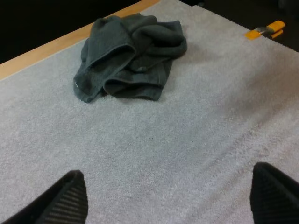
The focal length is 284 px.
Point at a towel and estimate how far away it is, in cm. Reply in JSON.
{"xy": [128, 58], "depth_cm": 55.7}
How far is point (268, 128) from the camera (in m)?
0.499
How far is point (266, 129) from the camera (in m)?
0.497
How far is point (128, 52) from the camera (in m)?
0.559
